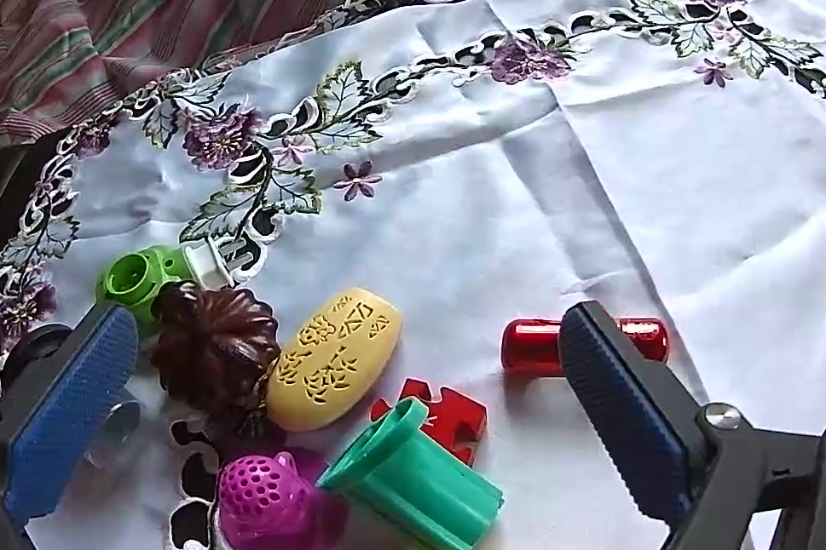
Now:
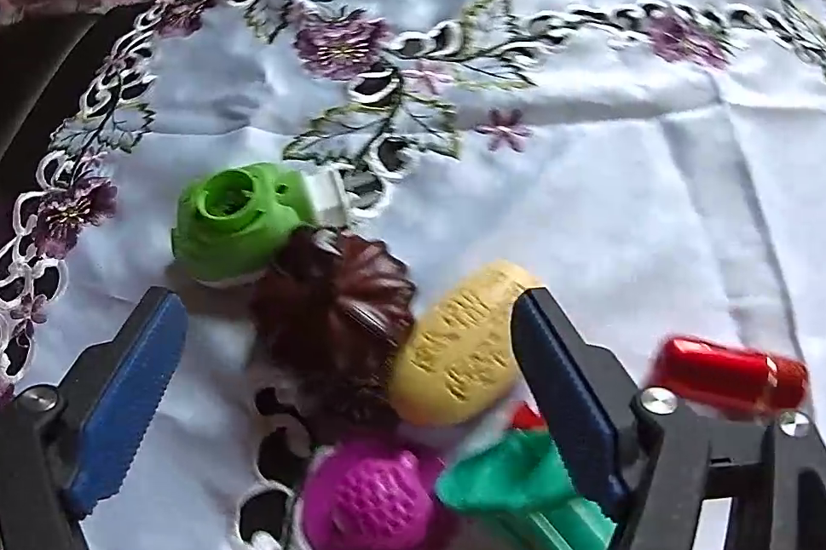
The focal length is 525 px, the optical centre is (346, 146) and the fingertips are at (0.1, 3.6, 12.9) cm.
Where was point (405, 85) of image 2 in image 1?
[273, 161]
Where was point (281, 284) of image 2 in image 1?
[170, 336]
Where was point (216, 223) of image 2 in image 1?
[121, 297]
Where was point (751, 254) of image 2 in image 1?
[600, 236]
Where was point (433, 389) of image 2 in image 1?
[297, 398]
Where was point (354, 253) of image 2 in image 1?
[226, 301]
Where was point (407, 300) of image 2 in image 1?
[271, 332]
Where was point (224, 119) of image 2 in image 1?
[133, 218]
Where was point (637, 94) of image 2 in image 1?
[476, 122]
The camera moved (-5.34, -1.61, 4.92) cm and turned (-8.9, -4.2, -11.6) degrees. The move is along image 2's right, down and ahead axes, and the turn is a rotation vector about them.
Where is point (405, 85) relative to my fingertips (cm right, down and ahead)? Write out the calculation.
In image 1: (273, 161)
Lens distortion: small
Corrected for the turn = (273, 161) rotated by (8.9, 4.2, 11.6) degrees = (318, 69)
Parallax in x = 318 - 405 = -87 px
Pixels from centre = 318 - 346 = -28 px
Depth = (focal length × move right - pixels from centre × move ahead) / parallax = (525 × (-5.34) - (-28) × 4.92) / (-87) = (-2803.5 - (-137.76)) / (-87) = -2665.74 / (-87) = 30.6 cm
Right of the camera = (x - centre x) × depth / focal length = (405 - 346) × 30.6 / 525 = 3.4 cm
Down from the camera = (y - centre y) × depth / focal length = (85 - 146) × 30.6 / 525 = -3.6 cm
From the fingertips = (right, down, depth) - fingertips = (3.4, -3.6, 30.6) - (0.1, 3.6, 12.9) = (3.3, -7.2, 17.7) cm
Between the fingers? no
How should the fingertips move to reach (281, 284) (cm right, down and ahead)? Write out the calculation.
In image 1: (170, 336)
Lens distortion: too large to triangulate
Estimated depth ≈ 19.0 cm
Right of the camera = (x - centre x) × depth / focal length = (281 - 346) × 19.0 / 525 = -2.4 cm
Down from the camera = (y - centre y) × depth / focal length = (284 - 146) × 19.0 / 525 = 5.0 cm
From the fingertips = (right, down, depth) - fingertips = (-2.4, 5.0, 19.0) - (0.1, 3.6, 12.9) = (-2.5, 1.4, 6.1) cm
Between the fingers? no
